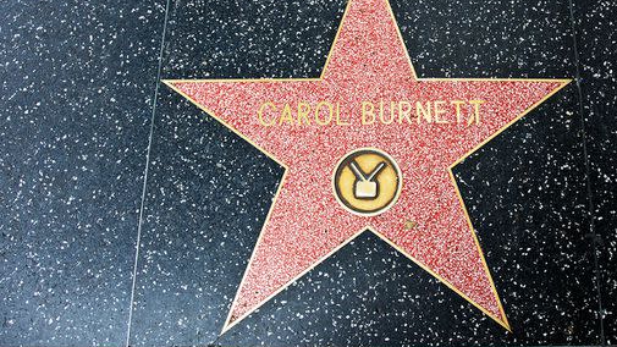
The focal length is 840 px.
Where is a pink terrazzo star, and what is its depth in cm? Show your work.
Position in the image: (381, 124)
Endpoints: (187, 98), (565, 83)
Apparent size = sqrt((565 - 187)^2 + (98 - 83)^2) = 378 px
True size ≈ 77.4 cm
Distance from the camera = focal length * true size / apparent size = 840 * 77.4 / 378 = 172.0 cm
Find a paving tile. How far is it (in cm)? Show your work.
Position in the image: (367, 270)
Endpoints: (154, 138), (583, 182)
Apparent size = sqrt((583 - 154)^2 + (182 - 138)^2) = 431 px
True size ≈ 87.4 cm
Distance from the camera = focal length * true size / apparent size = 840 * 87.4 / 431 = 170.3 cm
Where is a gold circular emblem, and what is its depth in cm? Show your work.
Position in the image: (367, 181)
Endpoints: (334, 185), (401, 178)
Apparent size = sqrt((401 - 334)^2 + (185 - 178)^2) = 67 px
True size ≈ 13.6 cm
Distance from the camera = focal length * true size / apparent size = 840 * 13.6 / 67 = 170.5 cm
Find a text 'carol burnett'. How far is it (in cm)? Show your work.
Position in the image: (370, 114)
Endpoints: (258, 114), (480, 114)
Apparent size = 480 - 258 = 222 px
True size ≈ 45.9 cm
Distance from the camera = focal length * true size / apparent size = 840 * 45.9 / 222 = 173.7 cm
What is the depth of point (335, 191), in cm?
169.3
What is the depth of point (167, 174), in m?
1.73
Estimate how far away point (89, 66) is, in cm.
179.5
